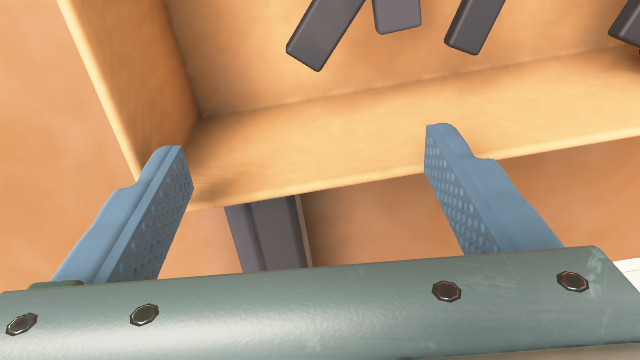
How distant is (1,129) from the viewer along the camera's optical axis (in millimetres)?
269

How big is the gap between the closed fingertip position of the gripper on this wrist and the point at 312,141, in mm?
49

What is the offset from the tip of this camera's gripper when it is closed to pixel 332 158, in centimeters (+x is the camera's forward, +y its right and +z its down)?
(2.8, 1.1, -0.1)

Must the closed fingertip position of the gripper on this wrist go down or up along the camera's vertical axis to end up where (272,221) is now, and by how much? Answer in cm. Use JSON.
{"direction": "down", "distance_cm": 3.3}

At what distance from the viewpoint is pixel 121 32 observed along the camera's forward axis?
0.560 feet

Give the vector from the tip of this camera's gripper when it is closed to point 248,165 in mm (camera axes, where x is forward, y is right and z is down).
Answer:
(36, -28, 2)

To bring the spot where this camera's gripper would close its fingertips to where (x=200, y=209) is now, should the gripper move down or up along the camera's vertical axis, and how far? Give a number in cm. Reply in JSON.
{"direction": "down", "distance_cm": 2.1}

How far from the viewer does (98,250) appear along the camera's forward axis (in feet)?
0.349

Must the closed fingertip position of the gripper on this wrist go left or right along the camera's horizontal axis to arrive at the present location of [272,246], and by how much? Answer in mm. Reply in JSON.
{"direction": "left", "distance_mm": 24}

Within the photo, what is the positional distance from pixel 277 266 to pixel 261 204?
0.048 m

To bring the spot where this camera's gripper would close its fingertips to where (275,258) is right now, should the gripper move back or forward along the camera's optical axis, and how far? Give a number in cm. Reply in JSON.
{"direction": "forward", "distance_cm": 10.5}

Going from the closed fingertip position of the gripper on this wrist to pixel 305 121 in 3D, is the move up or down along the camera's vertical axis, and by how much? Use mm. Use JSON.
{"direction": "up", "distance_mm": 24}

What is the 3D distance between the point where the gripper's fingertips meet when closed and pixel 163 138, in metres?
0.075

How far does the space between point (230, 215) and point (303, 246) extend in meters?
0.050

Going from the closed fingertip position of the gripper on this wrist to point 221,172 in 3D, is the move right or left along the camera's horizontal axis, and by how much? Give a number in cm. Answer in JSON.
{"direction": "left", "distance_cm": 4.0}

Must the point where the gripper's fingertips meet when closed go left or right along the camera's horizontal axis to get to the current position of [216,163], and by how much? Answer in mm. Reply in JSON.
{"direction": "left", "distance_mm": 45}

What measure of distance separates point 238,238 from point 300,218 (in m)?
0.040

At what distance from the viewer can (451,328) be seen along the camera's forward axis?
0.210ft

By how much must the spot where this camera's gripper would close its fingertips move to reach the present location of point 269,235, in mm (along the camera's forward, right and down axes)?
(96, -25, 42)

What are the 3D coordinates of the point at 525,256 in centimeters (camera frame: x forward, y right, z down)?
(7.6, 3.7, 1.4)
